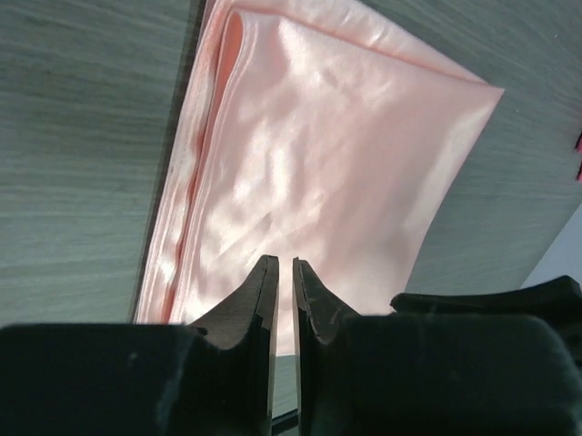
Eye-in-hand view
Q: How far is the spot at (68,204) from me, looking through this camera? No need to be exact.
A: 6 in
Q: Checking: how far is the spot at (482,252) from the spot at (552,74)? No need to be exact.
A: 9 in
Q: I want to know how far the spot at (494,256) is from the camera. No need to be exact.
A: 20 in
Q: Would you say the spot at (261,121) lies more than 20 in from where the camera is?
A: Nope
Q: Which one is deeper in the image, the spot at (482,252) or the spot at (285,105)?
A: The spot at (482,252)
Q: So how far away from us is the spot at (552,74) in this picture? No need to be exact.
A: 13 in
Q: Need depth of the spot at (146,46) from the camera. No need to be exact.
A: 6 in
